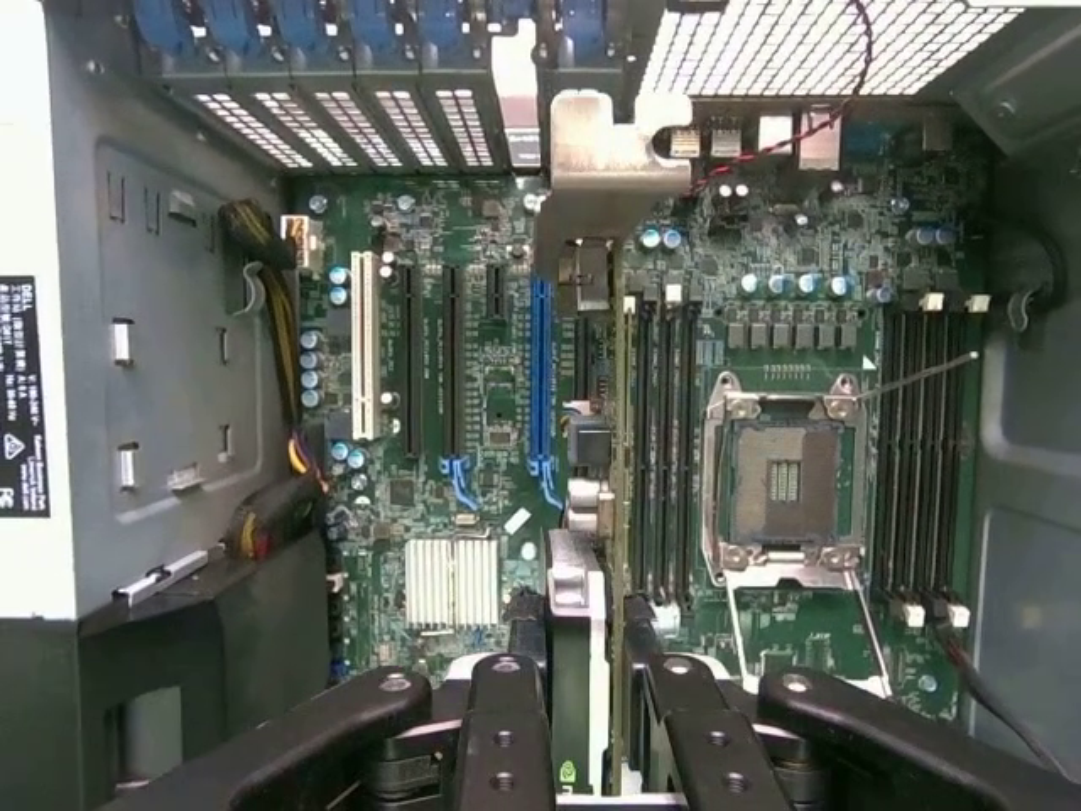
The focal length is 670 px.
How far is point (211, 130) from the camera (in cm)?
24.8
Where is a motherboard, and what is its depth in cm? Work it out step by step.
Location: (789, 286)
Edges: (303, 384), (976, 424)
Apparent span = √((976 - 303)² + (424 - 384)²) = 674 px
Real span ≈ 31.9 cm
Distance from the camera = focal length × real span / apparent span = 670 × 31.9 / 674 = 31.7 cm
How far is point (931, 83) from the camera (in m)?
0.255
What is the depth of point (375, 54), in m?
0.202
